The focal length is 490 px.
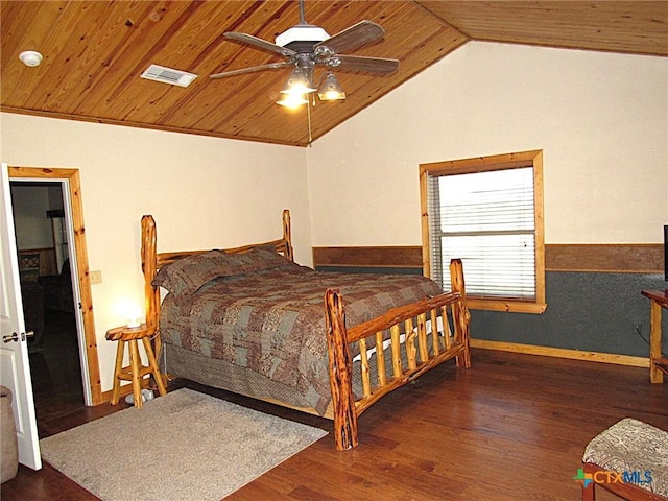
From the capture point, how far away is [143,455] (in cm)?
320

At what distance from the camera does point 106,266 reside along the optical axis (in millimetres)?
4332

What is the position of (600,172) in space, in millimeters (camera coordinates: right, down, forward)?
(2458, -717, 4504)

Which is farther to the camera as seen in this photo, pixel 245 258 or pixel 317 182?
pixel 317 182

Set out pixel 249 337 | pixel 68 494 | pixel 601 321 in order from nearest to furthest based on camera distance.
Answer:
pixel 68 494 → pixel 249 337 → pixel 601 321

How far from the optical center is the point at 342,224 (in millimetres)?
6270

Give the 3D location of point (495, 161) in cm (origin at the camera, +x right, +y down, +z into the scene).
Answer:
(166, -92, 504)

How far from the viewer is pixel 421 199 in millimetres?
5566

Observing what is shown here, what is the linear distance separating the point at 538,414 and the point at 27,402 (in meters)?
3.40

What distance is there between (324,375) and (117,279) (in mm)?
2302

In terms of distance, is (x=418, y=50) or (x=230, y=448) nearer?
(x=230, y=448)

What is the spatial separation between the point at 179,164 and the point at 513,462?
3951 mm

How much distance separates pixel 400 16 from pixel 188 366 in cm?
354

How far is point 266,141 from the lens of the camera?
5.85 metres

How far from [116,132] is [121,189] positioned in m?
0.52

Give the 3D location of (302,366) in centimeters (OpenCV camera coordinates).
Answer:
(-22, 79, 330)

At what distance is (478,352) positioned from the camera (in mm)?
5184

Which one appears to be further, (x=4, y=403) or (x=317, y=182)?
(x=317, y=182)

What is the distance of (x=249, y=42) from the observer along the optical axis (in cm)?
257

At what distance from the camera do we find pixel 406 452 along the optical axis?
10.1 feet

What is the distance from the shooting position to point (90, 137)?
4.22 meters

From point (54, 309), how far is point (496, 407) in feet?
25.1

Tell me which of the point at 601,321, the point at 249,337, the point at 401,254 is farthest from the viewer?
the point at 401,254
